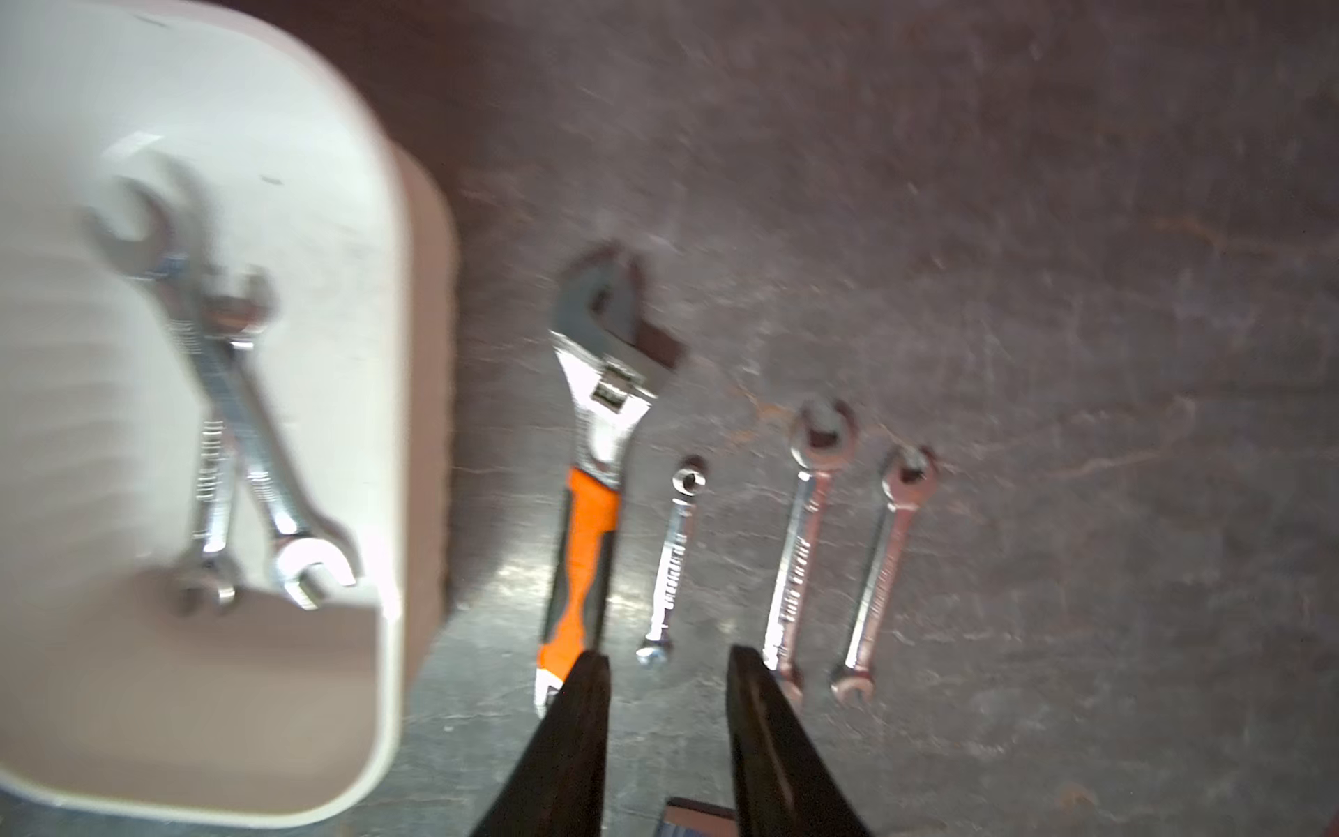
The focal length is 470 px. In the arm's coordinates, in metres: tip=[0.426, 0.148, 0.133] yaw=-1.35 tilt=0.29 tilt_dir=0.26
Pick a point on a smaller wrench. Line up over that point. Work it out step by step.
Smaller wrench: pixel (690, 478)
Spot straight below the gripper: (667, 486)
Gap right in the image ≈ 0.010 m
Gap up in the image ≈ 0.004 m
Image right, in the arm's axes = (cos(yaw), sin(yaw)) = (cos(-1.35), sin(-1.35)) = (0.219, -0.976)
Image up, in the arm's axes = (-sin(yaw), cos(yaw)) = (0.976, 0.219)
Move = gap right × image right + gap up × image up = 0.010 × (0.219, -0.976) + 0.004 × (0.976, 0.219) = (0.006, -0.009) m
Goal = tip + move = (0.426, 0.148) + (0.006, -0.009) = (0.432, 0.139) m
Distance to move = √(0.006² + (-0.009)²) = 0.011 m
Already lined up (within 0.02 m)? 0.011 < 0.02, so yes
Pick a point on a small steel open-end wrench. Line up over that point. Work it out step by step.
Small steel open-end wrench: pixel (913, 475)
Spot straight below the gripper: (667, 486)
Gap right in the image ≈ 0.110 m
Gap up in the image ≈ 0.006 m
Image right, in the arm's axes = (cos(yaw), sin(yaw)) = (cos(-1.35), sin(-1.35)) = (0.219, -0.976)
Image up, in the arm's axes = (-sin(yaw), cos(yaw)) = (0.976, 0.219)
Move = gap right × image right + gap up × image up = 0.110 × (0.219, -0.976) + 0.006 × (0.976, 0.219) = (0.030, -0.106) m
Goal = tip + move = (0.426, 0.148) + (0.030, -0.106) = (0.456, 0.042) m
Distance to move = √(0.030² + (-0.106)²) = 0.110 m
Already lined up (within 0.02 m)? 0.110 ≥ 0.02, so no
